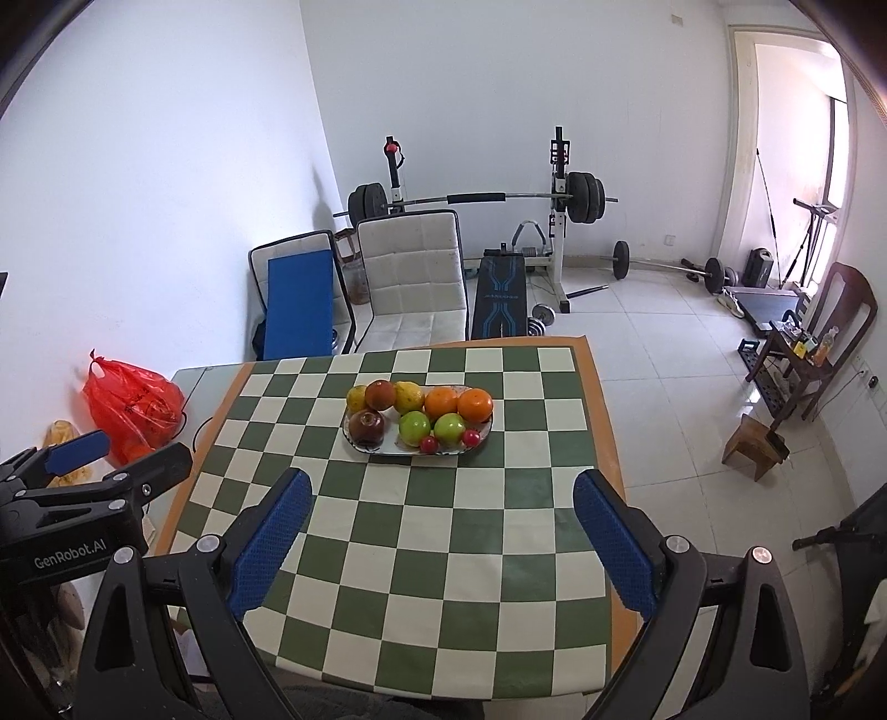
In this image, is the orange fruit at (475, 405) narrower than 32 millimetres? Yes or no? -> No
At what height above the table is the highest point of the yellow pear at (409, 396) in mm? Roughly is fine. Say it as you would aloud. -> Seventy millimetres
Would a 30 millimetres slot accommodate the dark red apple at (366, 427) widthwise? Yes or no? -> No
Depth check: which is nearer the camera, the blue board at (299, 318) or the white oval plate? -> The white oval plate
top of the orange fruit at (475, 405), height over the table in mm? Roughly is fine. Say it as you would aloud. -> Sixty-six millimetres
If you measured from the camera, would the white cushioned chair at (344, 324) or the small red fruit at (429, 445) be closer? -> The small red fruit
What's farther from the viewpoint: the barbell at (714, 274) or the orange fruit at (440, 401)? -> The barbell
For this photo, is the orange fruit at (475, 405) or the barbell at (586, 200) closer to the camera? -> The orange fruit
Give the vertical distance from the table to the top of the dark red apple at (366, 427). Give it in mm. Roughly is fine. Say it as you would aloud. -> Sixty-six millimetres
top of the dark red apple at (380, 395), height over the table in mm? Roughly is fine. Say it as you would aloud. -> One hundred two millimetres
